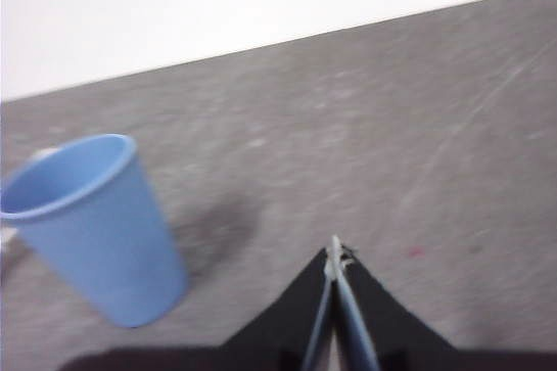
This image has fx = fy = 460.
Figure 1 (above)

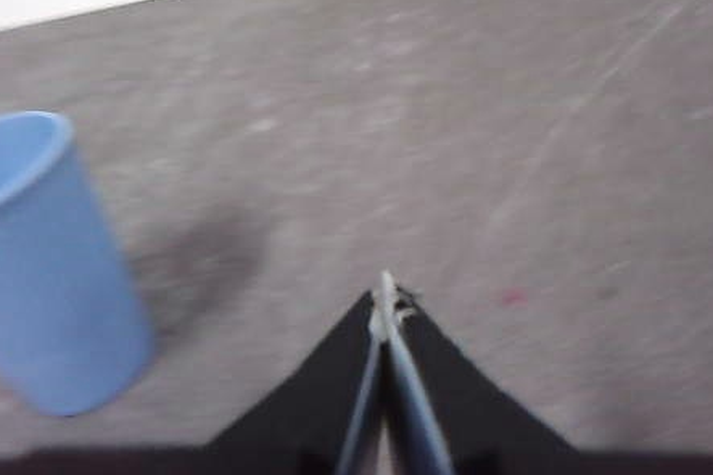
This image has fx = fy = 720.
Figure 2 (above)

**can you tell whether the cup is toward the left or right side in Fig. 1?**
left

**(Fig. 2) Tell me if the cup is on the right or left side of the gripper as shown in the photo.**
left

